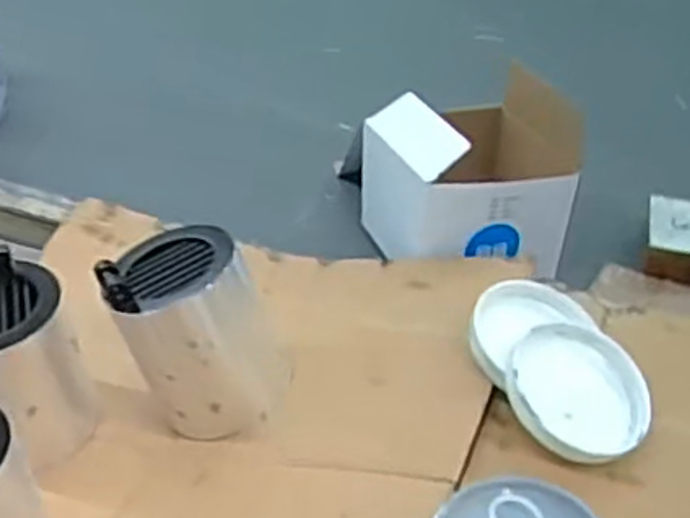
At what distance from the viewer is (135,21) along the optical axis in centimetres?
169.0

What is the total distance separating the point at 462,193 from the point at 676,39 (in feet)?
2.36

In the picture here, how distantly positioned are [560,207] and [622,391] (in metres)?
0.20

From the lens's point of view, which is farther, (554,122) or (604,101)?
(604,101)

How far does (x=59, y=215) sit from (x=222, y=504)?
36.4cm

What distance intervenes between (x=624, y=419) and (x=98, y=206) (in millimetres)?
477

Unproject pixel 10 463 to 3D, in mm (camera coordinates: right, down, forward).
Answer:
(-174, 107, 489)

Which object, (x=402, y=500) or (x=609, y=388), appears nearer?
(x=402, y=500)

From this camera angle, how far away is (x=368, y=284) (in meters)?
0.70

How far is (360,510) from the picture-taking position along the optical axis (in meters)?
0.51

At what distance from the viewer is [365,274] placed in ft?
2.35

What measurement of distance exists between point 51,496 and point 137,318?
0.13 m

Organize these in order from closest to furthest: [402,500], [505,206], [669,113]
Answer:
[402,500] < [505,206] < [669,113]

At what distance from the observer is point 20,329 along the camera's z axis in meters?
0.56

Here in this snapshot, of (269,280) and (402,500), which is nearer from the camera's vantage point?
(402,500)

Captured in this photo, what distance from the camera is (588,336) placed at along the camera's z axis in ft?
1.95

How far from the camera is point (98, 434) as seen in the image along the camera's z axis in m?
0.64

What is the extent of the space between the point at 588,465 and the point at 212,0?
1.35 m

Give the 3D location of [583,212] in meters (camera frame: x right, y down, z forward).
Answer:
(0.358, -0.070, 1.366)

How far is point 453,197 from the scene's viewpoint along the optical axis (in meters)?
0.69

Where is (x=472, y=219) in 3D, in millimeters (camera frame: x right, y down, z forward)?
(98, -31, 703)

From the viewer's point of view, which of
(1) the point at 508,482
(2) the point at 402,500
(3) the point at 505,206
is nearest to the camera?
(1) the point at 508,482

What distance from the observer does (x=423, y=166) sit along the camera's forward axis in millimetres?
697
